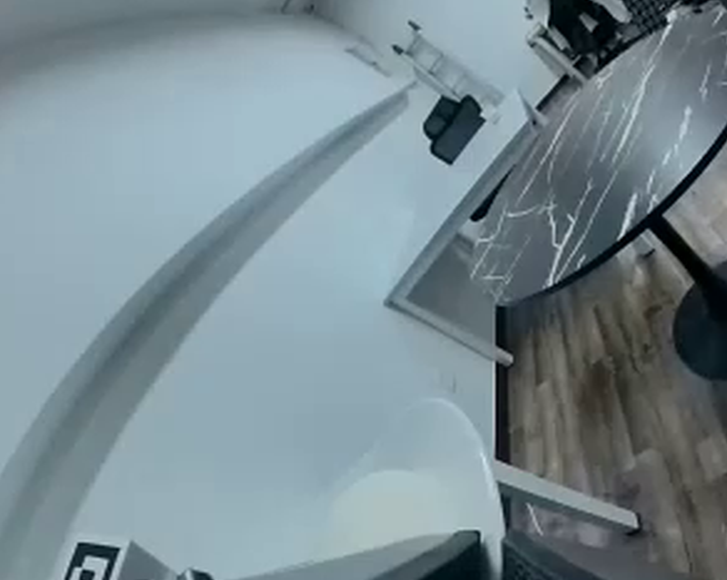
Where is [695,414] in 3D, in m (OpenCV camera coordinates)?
(0.895, 0.331, 0.730)

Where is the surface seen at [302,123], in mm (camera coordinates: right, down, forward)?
(-413, -1037, 2414)

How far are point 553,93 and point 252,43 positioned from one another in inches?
125.93

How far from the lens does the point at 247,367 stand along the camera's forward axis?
4.210ft

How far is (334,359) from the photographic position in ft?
4.779

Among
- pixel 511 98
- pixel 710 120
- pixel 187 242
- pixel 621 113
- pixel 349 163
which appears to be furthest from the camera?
pixel 349 163

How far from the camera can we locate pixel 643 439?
0.856 meters

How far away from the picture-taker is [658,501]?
0.702 metres

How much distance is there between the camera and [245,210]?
1745mm

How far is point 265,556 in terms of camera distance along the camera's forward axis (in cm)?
89.3

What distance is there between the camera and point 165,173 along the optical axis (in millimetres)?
1625

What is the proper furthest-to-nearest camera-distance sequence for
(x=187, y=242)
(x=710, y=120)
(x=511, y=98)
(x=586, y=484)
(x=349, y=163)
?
1. (x=349, y=163)
2. (x=511, y=98)
3. (x=187, y=242)
4. (x=586, y=484)
5. (x=710, y=120)

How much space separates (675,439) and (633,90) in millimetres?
922

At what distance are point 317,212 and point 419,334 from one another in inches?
32.53

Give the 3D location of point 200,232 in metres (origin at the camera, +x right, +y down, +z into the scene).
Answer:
(-0.602, -0.214, 1.443)

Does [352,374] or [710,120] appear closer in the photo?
[710,120]

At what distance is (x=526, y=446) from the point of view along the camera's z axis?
1376 millimetres

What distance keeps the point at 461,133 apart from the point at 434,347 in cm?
172.8

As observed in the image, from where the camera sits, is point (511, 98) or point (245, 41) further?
point (245, 41)

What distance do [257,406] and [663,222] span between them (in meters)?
1.266

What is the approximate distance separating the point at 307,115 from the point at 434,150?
0.951 metres

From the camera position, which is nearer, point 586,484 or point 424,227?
point 586,484

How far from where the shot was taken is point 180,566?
0.802 m
